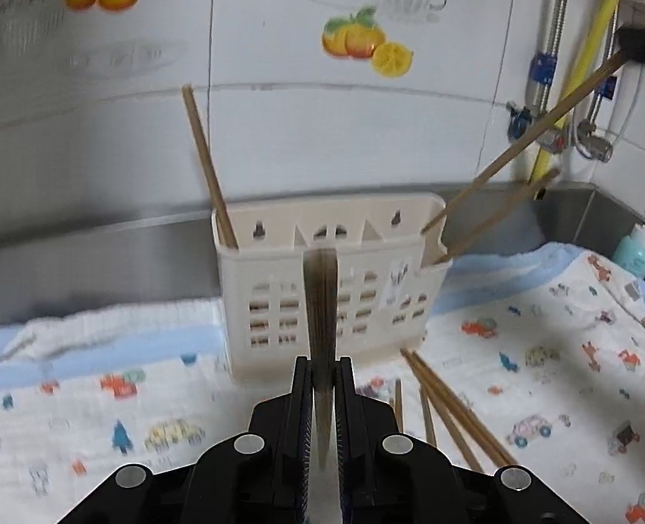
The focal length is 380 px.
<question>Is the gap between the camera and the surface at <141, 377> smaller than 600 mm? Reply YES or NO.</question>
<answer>YES</answer>
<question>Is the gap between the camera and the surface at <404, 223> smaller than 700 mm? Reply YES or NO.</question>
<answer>YES</answer>
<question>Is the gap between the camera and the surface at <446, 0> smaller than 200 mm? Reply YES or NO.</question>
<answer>NO</answer>
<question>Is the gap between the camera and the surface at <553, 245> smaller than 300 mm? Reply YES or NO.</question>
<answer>NO</answer>
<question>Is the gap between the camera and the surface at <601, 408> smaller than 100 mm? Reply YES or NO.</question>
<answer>NO</answer>
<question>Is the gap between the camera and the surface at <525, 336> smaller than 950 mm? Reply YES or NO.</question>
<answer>YES</answer>
